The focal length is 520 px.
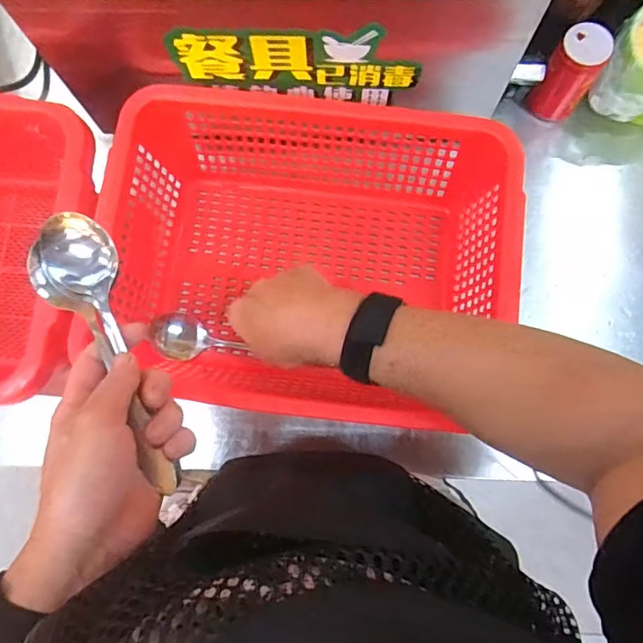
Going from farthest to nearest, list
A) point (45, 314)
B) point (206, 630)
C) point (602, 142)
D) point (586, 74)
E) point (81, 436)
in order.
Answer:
point (602, 142) → point (586, 74) → point (45, 314) → point (81, 436) → point (206, 630)

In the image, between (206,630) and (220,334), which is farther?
(220,334)

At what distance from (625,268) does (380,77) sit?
1.084 ft

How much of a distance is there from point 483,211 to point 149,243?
0.304 m

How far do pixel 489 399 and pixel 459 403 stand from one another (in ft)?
0.061

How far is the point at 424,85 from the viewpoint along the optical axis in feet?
1.492

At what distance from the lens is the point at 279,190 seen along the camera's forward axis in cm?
53.3

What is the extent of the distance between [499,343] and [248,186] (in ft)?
1.081

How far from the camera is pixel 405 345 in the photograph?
330 millimetres

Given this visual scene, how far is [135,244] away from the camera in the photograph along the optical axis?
17.89 inches

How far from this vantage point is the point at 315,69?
0.438m

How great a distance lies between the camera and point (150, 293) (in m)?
0.485

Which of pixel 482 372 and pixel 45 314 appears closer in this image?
pixel 482 372

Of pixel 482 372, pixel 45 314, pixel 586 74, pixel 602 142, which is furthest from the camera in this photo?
pixel 602 142

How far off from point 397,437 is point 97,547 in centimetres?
28.6

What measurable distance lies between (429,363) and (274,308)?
0.419 feet

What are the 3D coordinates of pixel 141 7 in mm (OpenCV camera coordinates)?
(-150, -261, 431)

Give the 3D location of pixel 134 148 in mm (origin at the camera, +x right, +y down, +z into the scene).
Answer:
(-161, -150, 448)

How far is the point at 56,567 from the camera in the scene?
261 mm

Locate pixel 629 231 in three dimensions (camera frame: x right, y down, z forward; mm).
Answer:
(331, -97, 559)

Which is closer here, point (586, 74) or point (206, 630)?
point (206, 630)

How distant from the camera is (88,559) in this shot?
26.9cm

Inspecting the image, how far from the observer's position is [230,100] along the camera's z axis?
45.8cm
